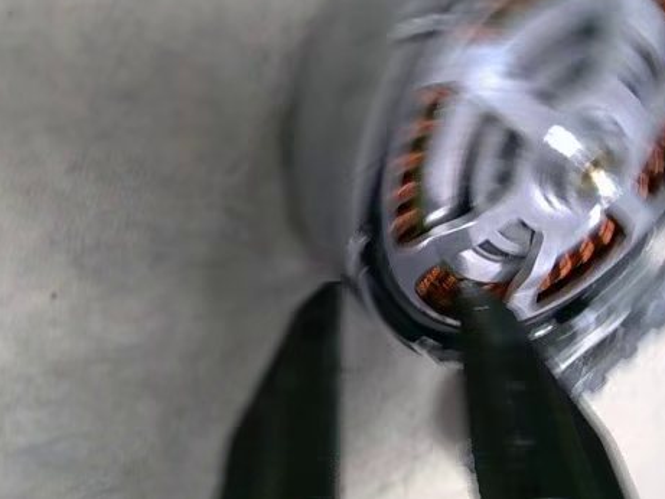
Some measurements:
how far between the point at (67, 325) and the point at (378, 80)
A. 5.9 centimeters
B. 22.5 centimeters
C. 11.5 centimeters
A
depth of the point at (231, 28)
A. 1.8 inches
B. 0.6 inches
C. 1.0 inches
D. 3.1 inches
D
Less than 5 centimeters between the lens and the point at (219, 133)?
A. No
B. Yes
A
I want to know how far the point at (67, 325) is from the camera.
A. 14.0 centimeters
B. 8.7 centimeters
B
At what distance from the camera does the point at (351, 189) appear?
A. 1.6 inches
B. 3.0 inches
B
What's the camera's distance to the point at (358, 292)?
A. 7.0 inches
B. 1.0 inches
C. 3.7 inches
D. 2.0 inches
C
